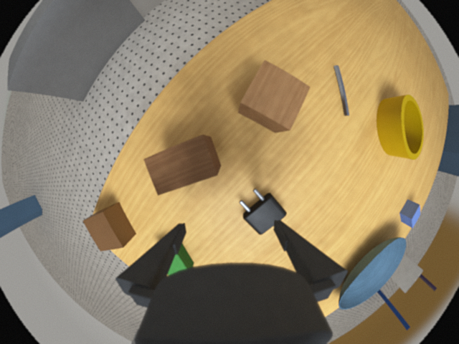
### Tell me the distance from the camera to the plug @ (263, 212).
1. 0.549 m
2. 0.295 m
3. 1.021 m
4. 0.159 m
4

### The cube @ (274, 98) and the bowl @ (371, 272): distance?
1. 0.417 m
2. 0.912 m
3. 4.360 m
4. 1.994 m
1

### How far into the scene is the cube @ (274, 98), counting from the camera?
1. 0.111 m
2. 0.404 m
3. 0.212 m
1

